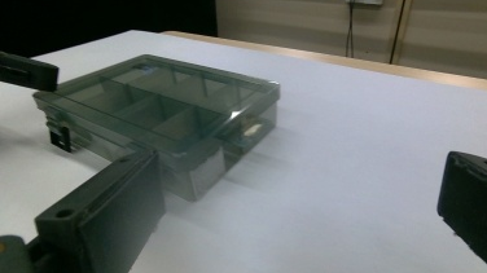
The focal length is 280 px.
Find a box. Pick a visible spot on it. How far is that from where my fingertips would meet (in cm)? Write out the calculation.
Where the fingertips would meet: pixel (296, 157), depth ≈ 11.2 cm
Box: pixel (188, 110), depth ≈ 23.7 cm
Ahead = object depth - fingertip depth = 23.7 - 11.2 = 12.5 cm
Right of the fingertips ≈ -8.1 cm
Down from the fingertips ≈ -3.2 cm
Straight-line distance = √(ahead² + right² + down²) = √(12.5² + (-8.1)² + (-3.2)²) = 15.2 cm
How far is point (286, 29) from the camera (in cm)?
160.1
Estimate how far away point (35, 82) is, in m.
0.248
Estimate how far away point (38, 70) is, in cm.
24.6
